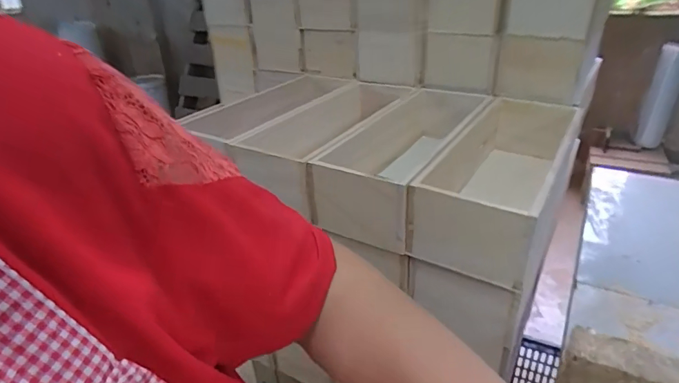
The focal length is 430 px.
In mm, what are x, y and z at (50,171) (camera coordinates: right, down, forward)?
(-108, -7, 159)

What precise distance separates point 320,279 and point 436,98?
20.93 inches

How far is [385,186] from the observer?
0.449 metres

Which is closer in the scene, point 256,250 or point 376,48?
point 256,250

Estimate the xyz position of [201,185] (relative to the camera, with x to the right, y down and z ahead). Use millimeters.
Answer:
(-72, -3, 221)

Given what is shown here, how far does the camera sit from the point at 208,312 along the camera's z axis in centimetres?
22.3

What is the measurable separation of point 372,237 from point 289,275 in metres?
0.242

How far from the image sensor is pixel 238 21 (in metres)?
0.893

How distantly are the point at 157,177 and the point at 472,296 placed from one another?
381 mm

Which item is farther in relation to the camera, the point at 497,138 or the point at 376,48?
the point at 376,48

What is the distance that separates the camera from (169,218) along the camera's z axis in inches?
7.83

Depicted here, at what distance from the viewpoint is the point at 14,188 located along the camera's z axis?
0.149m

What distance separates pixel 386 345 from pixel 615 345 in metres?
0.253

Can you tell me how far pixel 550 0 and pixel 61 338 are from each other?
0.670m

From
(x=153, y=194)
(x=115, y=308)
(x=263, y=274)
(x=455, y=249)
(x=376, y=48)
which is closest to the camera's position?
(x=115, y=308)

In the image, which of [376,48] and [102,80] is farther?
[376,48]

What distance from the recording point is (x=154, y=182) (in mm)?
197

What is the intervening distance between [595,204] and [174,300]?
783mm

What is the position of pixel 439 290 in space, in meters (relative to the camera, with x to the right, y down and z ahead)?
(0.117, 0.115, 0.496)

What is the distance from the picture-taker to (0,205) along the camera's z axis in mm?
146

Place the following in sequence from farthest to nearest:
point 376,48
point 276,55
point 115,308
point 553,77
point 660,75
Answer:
point 660,75 > point 276,55 > point 376,48 > point 553,77 > point 115,308

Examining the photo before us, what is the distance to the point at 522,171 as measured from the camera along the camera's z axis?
2.023ft

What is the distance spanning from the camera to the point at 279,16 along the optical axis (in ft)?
2.805
